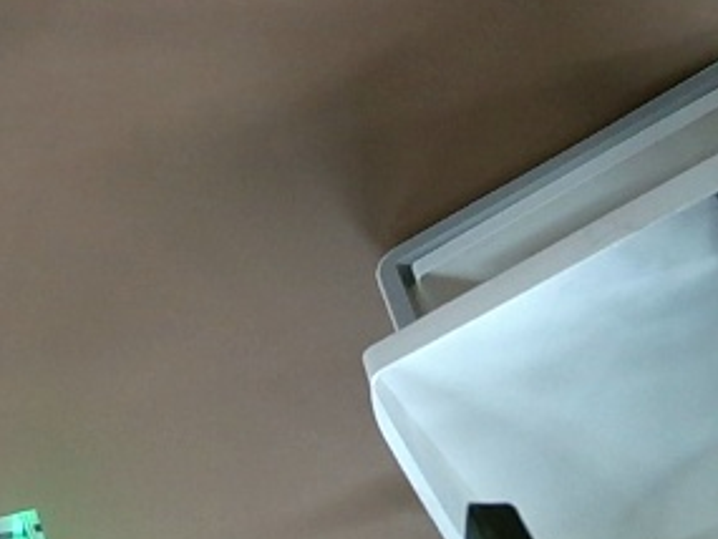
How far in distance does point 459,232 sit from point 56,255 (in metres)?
0.219

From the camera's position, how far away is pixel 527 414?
1.141 ft

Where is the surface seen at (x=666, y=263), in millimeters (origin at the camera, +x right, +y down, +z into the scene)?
(98, -3, 328)

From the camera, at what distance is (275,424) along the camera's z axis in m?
0.640

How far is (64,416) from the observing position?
0.597m

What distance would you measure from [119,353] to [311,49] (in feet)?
0.732

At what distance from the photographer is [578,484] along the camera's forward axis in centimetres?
37.4

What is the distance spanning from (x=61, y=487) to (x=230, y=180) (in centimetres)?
26.4

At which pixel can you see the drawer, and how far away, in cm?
(615, 426), 36.7 cm

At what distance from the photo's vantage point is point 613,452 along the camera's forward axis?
0.372 meters

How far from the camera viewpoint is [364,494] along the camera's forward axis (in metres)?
0.705

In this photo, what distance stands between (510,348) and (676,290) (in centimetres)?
6.0

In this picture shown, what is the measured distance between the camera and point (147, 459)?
638 millimetres

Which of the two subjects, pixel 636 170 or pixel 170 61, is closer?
pixel 170 61

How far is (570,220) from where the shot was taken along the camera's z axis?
522 millimetres

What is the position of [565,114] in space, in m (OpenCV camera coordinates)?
(0.108, -0.083, 0.526)

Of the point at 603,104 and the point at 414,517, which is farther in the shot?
the point at 414,517

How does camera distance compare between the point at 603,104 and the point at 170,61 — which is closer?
the point at 170,61
